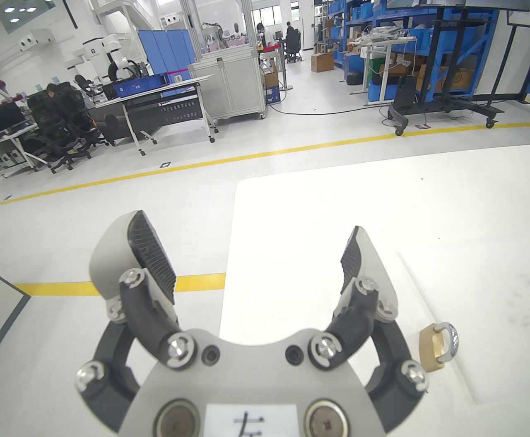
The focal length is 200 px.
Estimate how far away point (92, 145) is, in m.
3.42
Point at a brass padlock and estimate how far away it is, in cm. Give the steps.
Pixel: (432, 349)
Opposite edges: (436, 323), (441, 368)
Size in the image = √((441 − 436)² + (368 − 323)²) = 45 px
Real size ≈ 4.4 cm
Depth = focal length × real size ÷ size in the image = 200 × 4.4 ÷ 45 = 19.6 cm
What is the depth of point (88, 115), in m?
3.03
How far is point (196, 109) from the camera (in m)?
2.42
